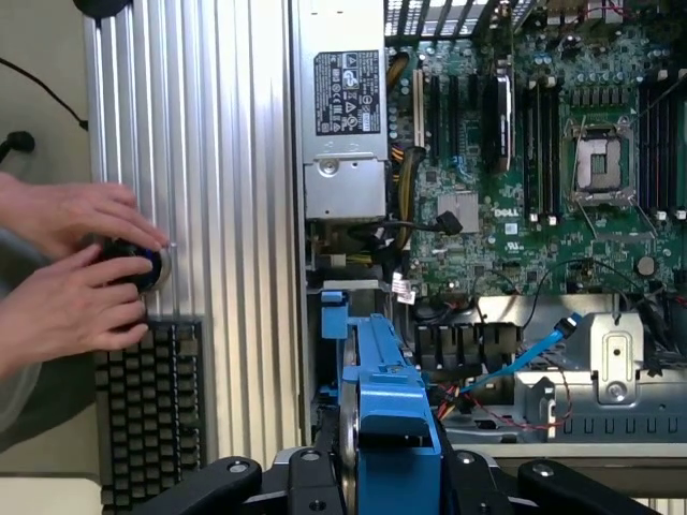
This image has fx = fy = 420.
[request] Give the depth of the spot at pixel (107, 467) relative to the camera.
[reply] 19.4 in
[request] Tell me the distance from the viewpoint to the spot at pixel (278, 188).
[reply] 19.9 in
[request] Please tell me whether the spot at pixel (58, 120) or the spot at pixel (535, 424) is farther from the camera.
[reply] the spot at pixel (58, 120)
[request] Looking at this photo, what's the depth of the spot at pixel (156, 120)?
[reply] 20.0 in
